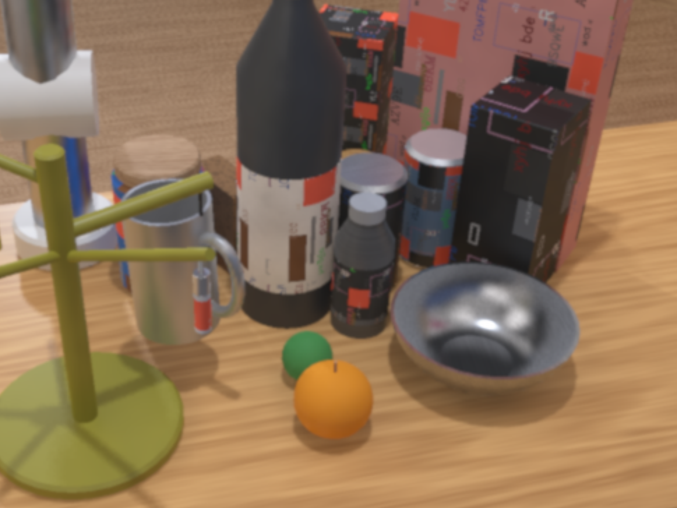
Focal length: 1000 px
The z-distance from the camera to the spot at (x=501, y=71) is 908 millimetres.
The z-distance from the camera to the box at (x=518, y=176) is 863 millimetres.
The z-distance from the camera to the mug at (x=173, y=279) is 754 millimetres.
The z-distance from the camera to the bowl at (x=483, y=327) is 902 millimetres.
